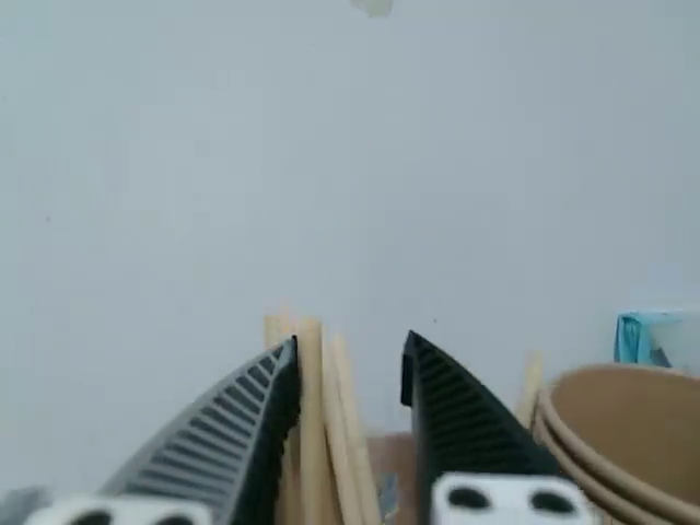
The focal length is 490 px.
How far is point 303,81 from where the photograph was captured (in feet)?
0.954

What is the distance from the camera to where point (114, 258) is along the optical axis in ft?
0.931

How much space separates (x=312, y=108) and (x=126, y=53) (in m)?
0.103

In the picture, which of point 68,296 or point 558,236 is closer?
point 68,296

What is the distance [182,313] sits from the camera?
307 mm

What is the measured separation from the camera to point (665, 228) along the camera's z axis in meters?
0.401

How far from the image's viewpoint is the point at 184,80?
0.269m

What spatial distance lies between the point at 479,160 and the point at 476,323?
0.122 metres

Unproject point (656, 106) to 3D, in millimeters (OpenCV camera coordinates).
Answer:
(229, -120, 366)

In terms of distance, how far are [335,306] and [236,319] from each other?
67 millimetres

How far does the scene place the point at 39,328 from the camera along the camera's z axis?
0.282 m

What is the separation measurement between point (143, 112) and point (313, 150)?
0.317 feet

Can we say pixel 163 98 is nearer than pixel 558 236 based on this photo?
Yes

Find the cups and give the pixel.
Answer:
(613, 438)

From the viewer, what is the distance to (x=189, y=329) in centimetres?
31.1

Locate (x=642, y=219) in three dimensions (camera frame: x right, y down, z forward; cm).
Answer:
(23.5, -4.0, 39.4)

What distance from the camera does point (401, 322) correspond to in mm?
358
